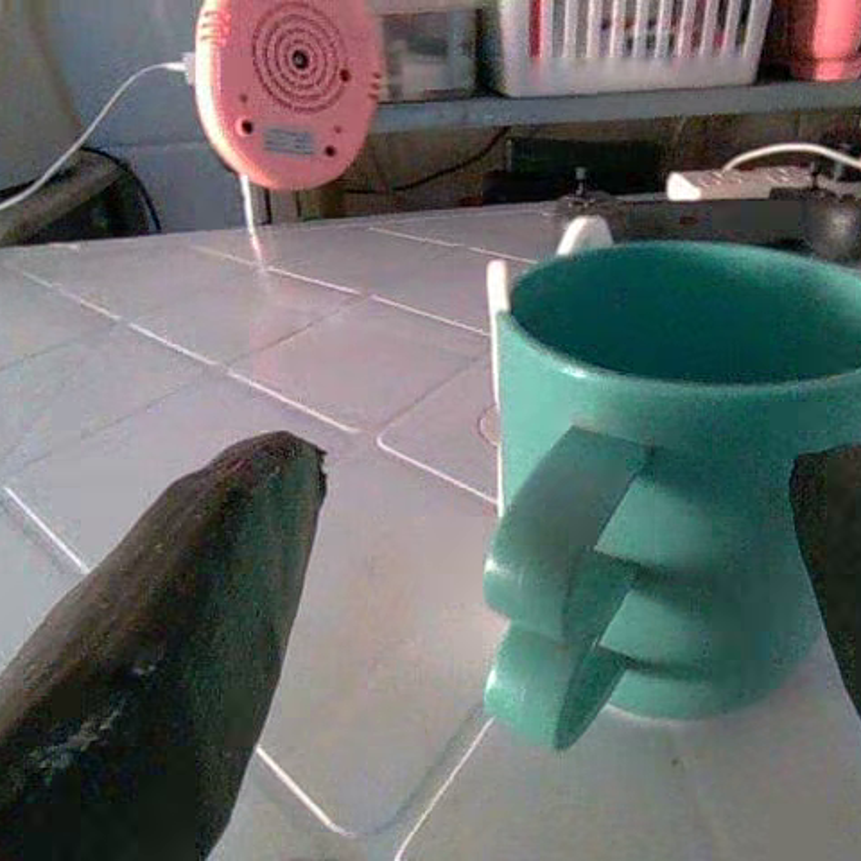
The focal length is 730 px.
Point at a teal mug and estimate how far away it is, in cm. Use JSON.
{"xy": [698, 485], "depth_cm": 12.8}
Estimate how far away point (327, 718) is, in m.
0.18
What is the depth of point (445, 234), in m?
0.55
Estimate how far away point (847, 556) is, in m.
0.09
